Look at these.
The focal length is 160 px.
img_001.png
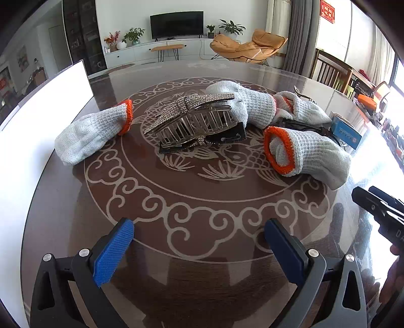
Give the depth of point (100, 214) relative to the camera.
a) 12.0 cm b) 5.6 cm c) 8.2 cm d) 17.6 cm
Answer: a) 12.0 cm
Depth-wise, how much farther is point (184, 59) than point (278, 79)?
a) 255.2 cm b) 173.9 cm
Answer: b) 173.9 cm
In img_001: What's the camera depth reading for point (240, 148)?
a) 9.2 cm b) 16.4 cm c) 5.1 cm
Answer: b) 16.4 cm
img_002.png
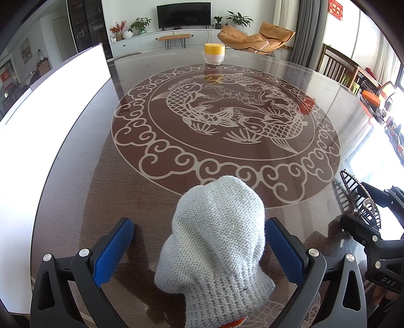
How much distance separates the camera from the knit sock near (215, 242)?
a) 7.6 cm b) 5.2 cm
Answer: a) 7.6 cm
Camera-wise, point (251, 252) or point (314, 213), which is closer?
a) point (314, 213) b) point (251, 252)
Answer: b) point (251, 252)
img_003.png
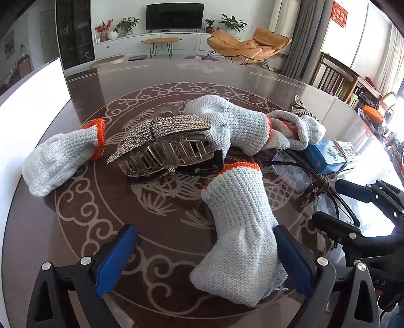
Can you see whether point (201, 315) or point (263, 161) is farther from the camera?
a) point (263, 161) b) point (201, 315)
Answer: a) point (263, 161)
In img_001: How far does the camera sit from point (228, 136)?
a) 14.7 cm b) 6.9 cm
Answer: a) 14.7 cm
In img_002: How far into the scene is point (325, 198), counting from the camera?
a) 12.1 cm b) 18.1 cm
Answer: a) 12.1 cm
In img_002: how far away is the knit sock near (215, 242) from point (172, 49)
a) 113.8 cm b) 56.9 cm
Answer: b) 56.9 cm
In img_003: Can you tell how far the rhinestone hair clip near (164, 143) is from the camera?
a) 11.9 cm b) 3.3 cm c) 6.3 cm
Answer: a) 11.9 cm
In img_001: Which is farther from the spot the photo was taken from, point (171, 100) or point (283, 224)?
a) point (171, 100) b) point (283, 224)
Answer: a) point (171, 100)
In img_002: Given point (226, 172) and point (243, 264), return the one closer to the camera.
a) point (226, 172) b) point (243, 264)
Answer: b) point (243, 264)
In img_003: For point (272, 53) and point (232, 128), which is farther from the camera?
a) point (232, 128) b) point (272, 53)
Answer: b) point (272, 53)
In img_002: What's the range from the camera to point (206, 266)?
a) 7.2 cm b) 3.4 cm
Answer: a) 7.2 cm
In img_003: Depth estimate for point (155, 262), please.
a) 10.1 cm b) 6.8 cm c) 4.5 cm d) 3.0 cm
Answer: a) 10.1 cm
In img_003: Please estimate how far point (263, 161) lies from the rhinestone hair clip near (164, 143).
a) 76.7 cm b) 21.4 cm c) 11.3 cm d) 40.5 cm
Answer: c) 11.3 cm
